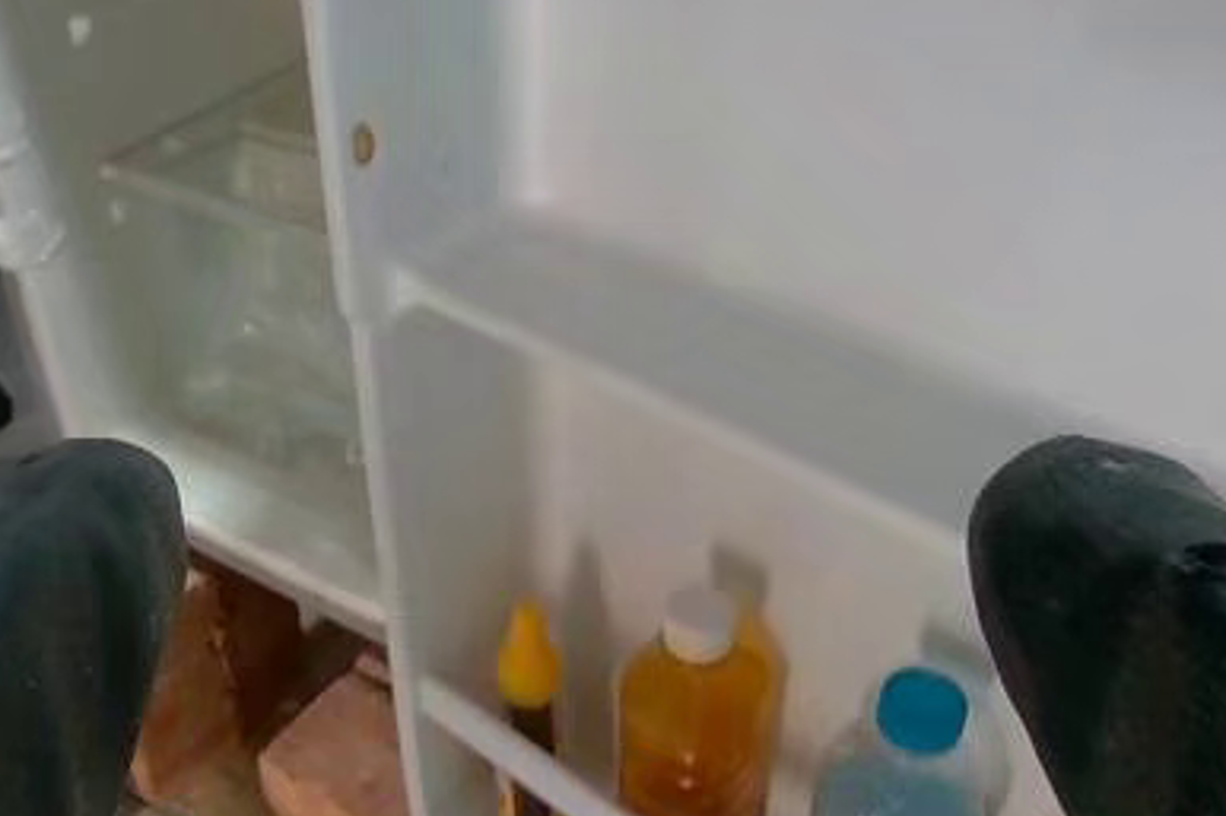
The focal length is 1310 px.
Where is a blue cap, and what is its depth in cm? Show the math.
Location: (922, 712)
Endpoints: (878, 711), (967, 711)
Apparent span = 967 − 878 = 89 px
Actual span ≈ 2.9 cm
Distance from the camera = focal length × actual span / apparent span = 1310 × 2.9 / 89 = 42.7 cm
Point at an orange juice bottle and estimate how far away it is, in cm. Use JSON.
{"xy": [693, 719], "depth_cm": 52.6}
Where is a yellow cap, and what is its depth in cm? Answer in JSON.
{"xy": [528, 665], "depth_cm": 58.5}
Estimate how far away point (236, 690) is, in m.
1.023
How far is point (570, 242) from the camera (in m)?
0.482
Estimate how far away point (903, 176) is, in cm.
38.2
